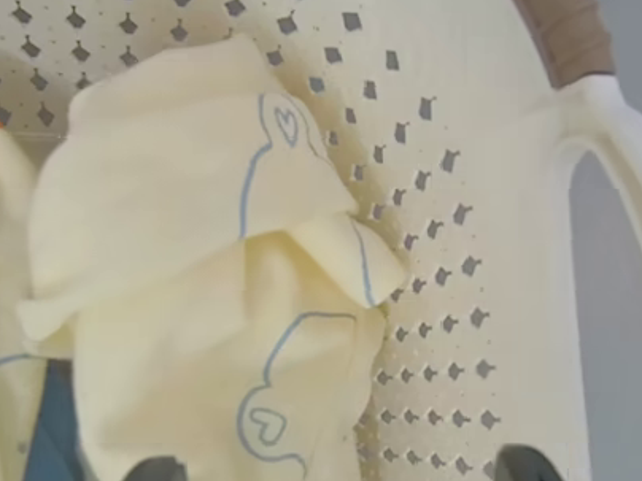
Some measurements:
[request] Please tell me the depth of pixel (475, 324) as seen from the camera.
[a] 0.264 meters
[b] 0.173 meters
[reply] b
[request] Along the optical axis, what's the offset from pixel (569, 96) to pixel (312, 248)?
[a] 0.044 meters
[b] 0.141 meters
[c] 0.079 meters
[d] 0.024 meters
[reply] a
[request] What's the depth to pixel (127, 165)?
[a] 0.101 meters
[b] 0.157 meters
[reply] b
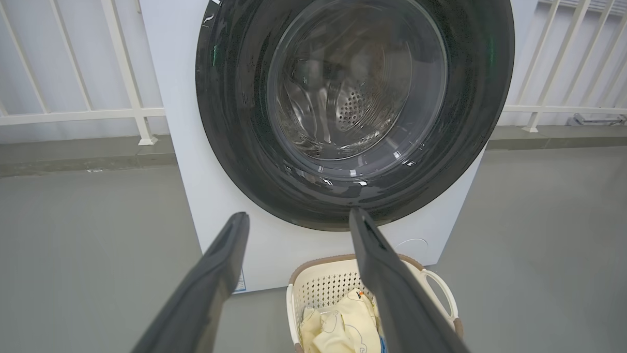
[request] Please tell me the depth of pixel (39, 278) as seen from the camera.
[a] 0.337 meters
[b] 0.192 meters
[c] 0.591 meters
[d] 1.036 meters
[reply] c
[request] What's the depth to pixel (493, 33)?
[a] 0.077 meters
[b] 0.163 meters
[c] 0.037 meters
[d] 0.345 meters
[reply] d
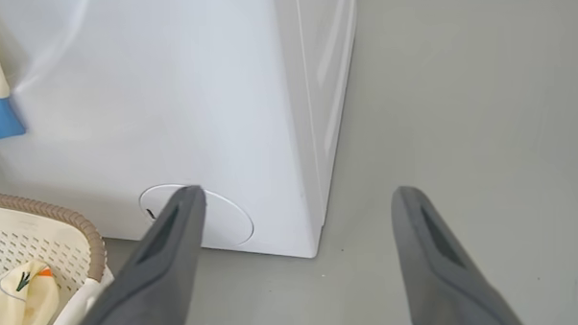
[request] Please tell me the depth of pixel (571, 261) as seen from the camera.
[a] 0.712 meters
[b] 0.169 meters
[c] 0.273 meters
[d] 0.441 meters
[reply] d
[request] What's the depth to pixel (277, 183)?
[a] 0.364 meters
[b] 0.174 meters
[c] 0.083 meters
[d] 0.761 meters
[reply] a
